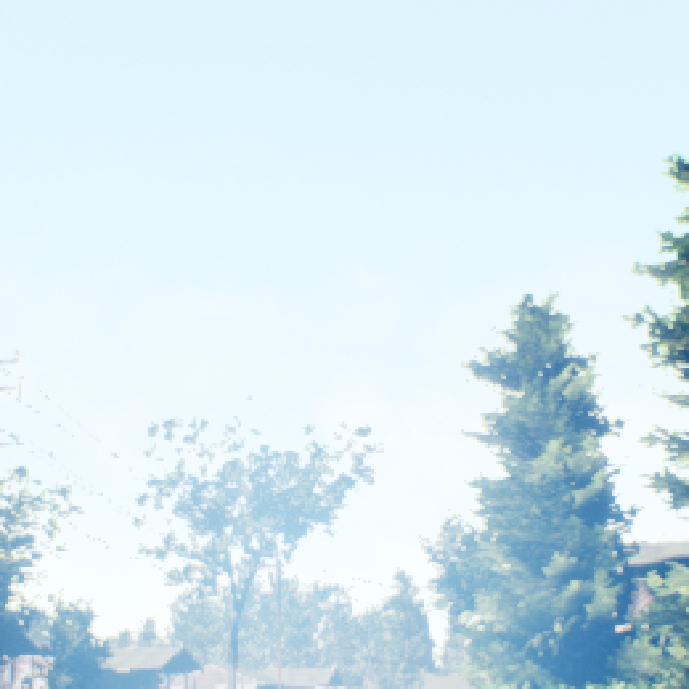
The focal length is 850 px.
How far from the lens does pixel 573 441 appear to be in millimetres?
21861

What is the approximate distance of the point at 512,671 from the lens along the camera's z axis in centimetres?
1952

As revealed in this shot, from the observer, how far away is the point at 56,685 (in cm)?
3380

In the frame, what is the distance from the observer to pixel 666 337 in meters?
16.9

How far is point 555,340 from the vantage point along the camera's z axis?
23384 millimetres

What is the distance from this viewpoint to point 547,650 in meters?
20.0

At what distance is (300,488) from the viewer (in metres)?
57.8

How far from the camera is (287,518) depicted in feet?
203
